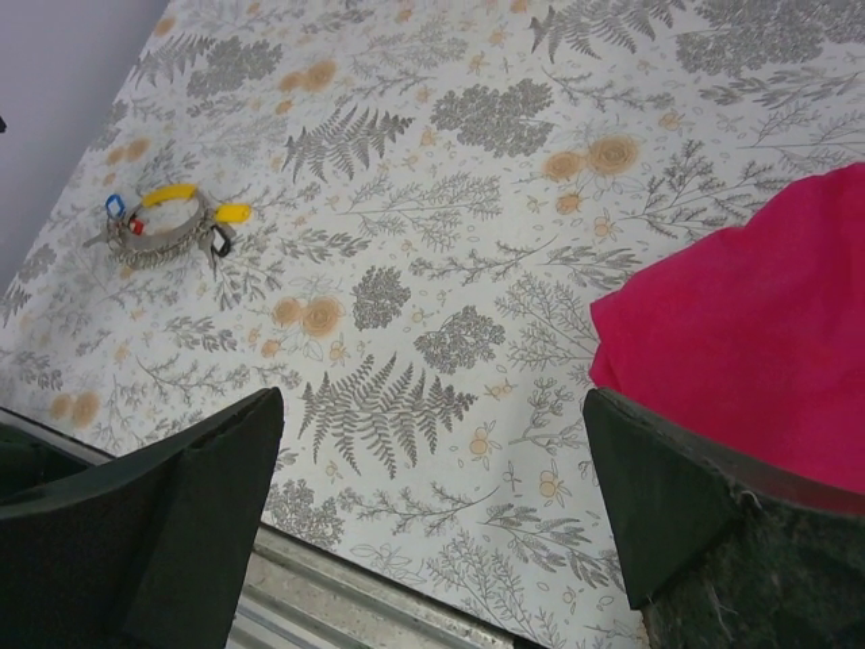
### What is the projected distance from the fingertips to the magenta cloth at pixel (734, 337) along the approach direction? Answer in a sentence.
To be level with the magenta cloth, the gripper must still advance 12.7 cm.

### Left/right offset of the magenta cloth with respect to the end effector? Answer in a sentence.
Seen from the wrist camera, the magenta cloth is offset from the fingertips by 18.7 cm to the right.

